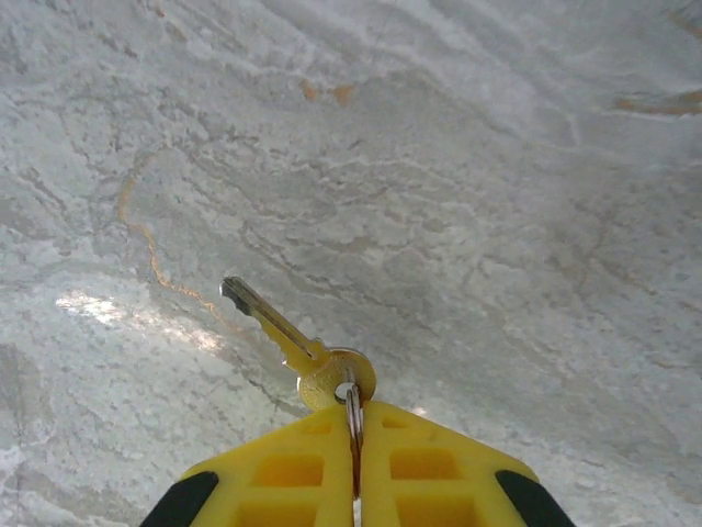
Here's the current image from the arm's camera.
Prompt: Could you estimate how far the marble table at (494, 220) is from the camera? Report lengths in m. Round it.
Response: 0.10 m

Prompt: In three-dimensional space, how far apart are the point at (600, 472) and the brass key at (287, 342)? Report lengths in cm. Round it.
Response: 9 cm

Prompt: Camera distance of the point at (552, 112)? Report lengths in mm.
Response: 101 mm

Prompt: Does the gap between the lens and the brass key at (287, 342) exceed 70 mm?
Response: Yep

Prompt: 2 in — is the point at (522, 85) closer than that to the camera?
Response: Nope

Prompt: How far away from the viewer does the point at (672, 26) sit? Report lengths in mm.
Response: 99 mm

